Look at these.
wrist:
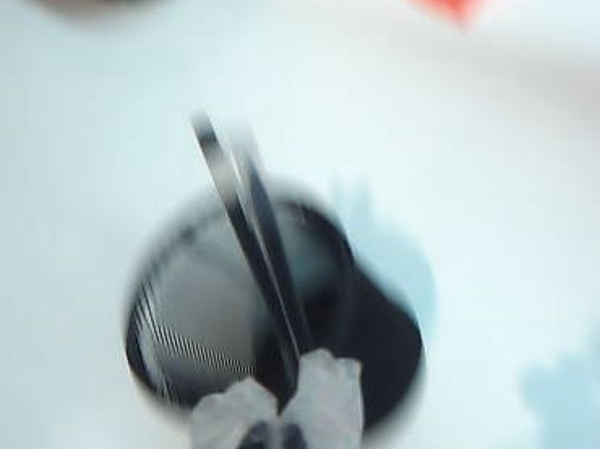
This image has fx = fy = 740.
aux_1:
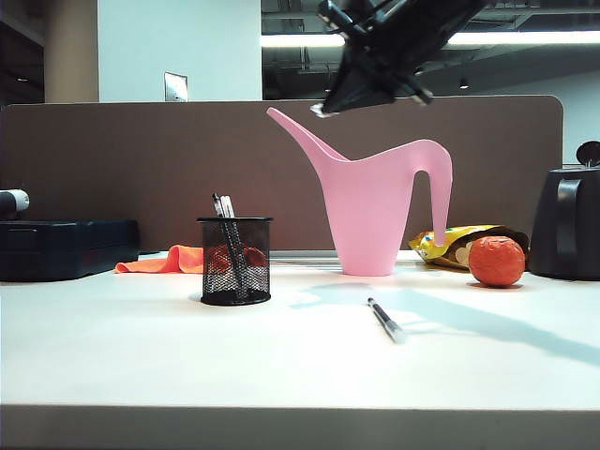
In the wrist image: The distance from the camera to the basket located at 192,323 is 27.3 centimetres.
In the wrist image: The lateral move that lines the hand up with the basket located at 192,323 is 5.1 centimetres left.
